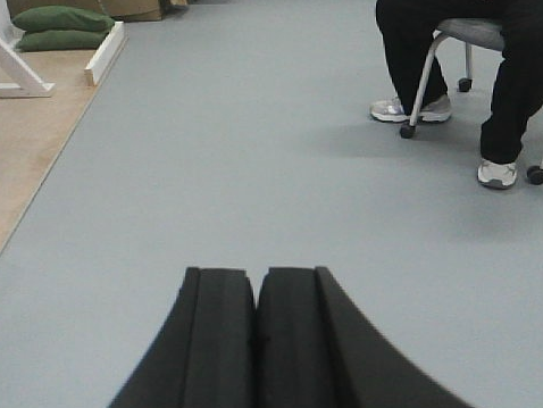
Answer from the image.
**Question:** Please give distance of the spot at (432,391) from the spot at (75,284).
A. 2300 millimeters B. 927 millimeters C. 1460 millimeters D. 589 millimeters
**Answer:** C.

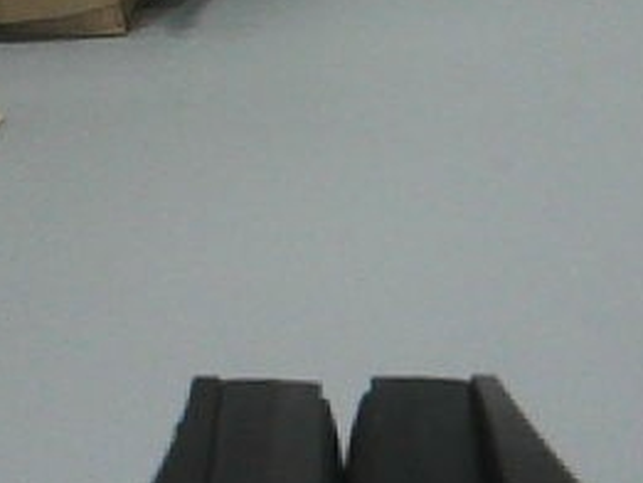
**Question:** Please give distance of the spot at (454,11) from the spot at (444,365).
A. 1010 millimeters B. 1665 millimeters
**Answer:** A.

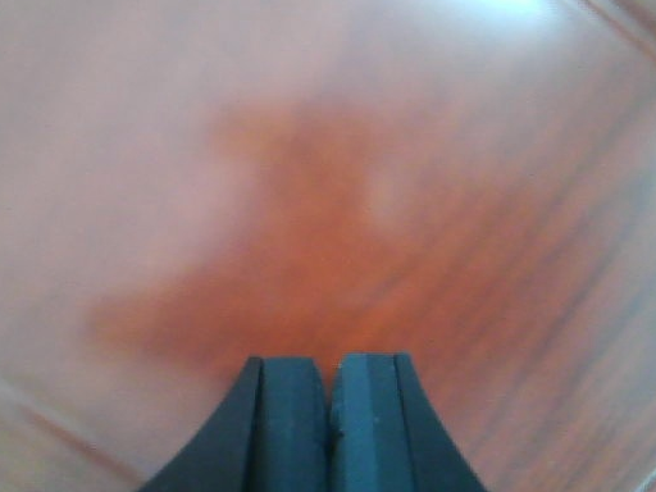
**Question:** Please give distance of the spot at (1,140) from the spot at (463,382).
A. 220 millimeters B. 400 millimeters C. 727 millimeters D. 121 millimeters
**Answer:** D.

